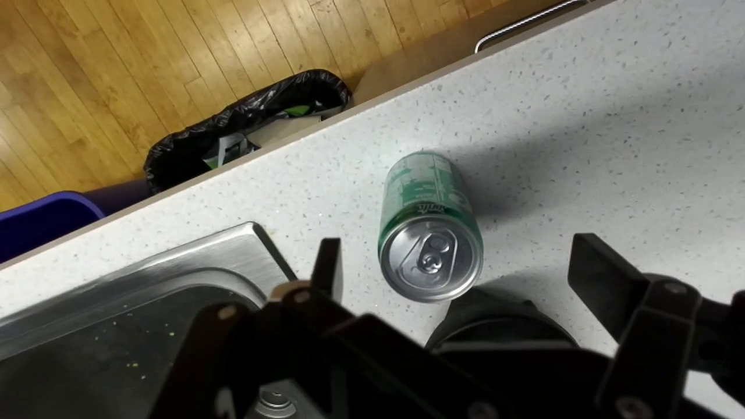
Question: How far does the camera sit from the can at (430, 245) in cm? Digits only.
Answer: 22.2

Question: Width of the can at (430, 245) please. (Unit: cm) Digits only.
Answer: 5.1

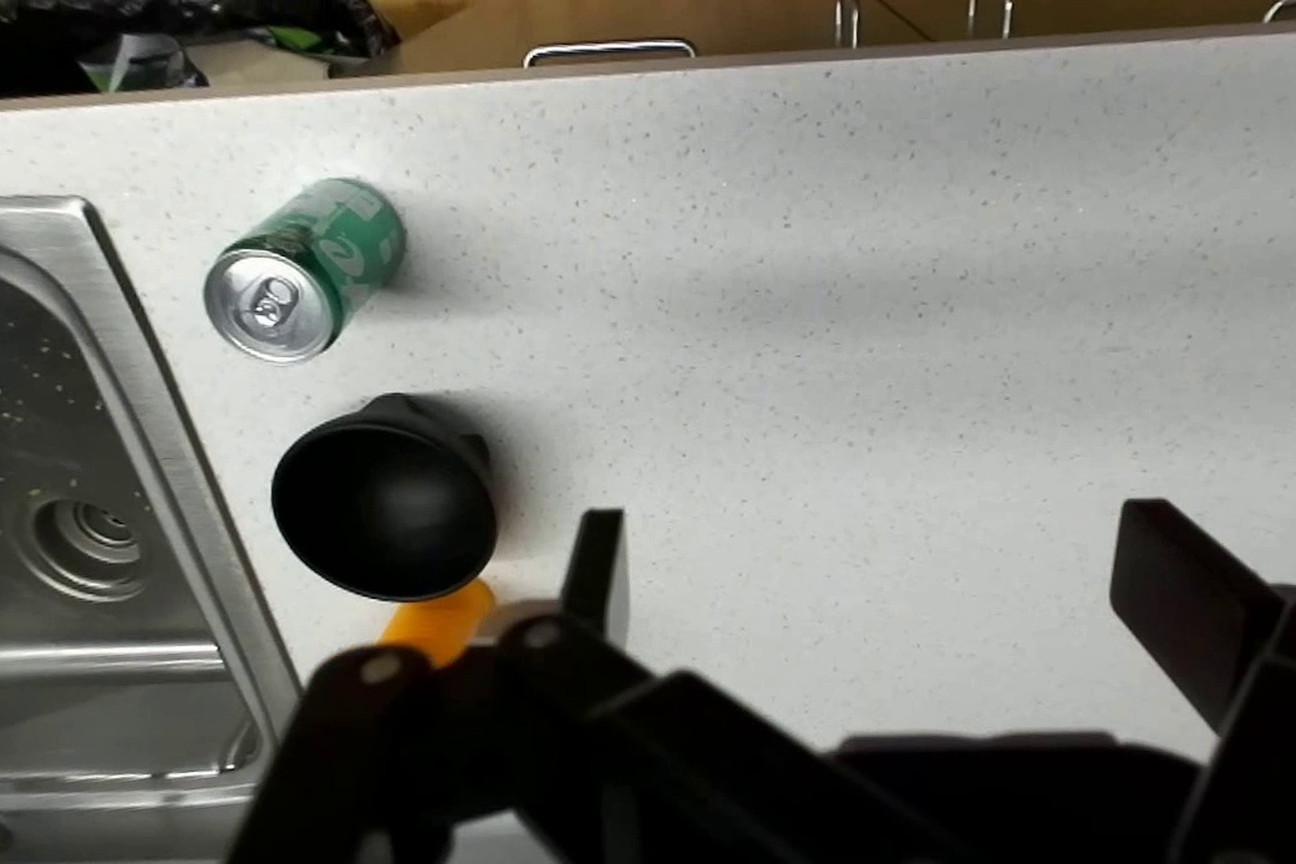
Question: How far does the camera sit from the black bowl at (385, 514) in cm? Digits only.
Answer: 56.9

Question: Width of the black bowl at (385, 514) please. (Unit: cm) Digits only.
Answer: 12.8

